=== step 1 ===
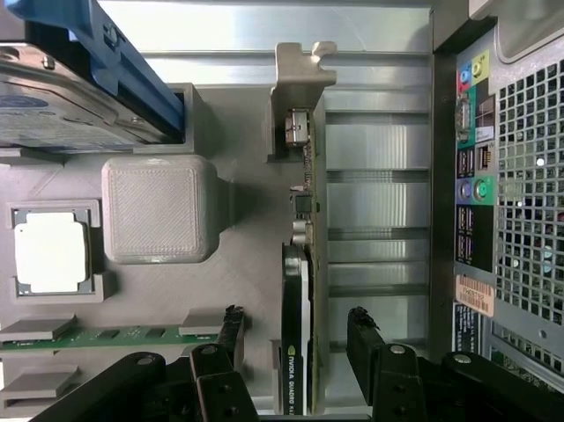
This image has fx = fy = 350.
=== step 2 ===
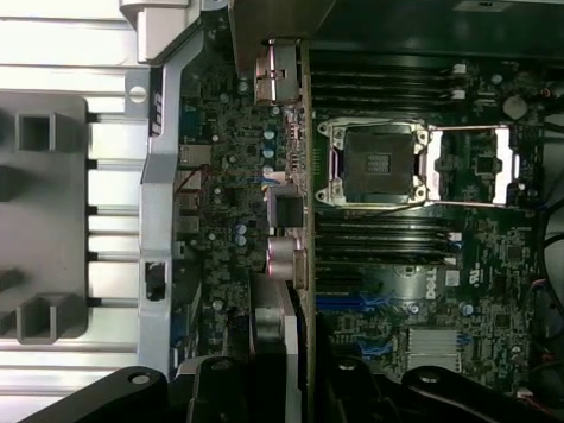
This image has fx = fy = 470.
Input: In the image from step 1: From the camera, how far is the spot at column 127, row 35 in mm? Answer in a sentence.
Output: Measured from the camera, the spot at column 127, row 35 is 229 mm away.
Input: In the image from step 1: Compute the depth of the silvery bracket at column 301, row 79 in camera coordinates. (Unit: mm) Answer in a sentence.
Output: The picture puts the silvery bracket at column 301, row 79 at a depth of 110 mm.
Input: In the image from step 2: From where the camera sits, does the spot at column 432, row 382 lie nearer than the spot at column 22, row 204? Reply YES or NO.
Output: YES.
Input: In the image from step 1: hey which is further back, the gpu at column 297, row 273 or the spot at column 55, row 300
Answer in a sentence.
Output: Of the gpu at column 297, row 273 and the spot at column 55, row 300, the one farther from the camera is the spot at column 55, row 300.
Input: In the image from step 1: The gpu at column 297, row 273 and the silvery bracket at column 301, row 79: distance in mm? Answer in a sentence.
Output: The direct distance between the gpu at column 297, row 273 and the silvery bracket at column 301, row 79 works out to 85 mm.
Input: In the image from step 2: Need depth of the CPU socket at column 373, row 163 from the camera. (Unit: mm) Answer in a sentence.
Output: The CPU socket at column 373, row 163 sits 390 mm from the camera.
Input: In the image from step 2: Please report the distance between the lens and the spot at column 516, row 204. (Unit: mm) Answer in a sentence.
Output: The spot at column 516, row 204 lies at roughly 404 mm from the camera.
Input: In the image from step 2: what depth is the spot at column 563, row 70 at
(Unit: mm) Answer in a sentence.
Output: The camera is separated from the spot at column 563, row 70 by 404 mm.
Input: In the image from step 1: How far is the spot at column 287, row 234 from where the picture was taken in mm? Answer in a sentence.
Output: Looking through the camera, the spot at column 287, row 234 is about 233 mm away.
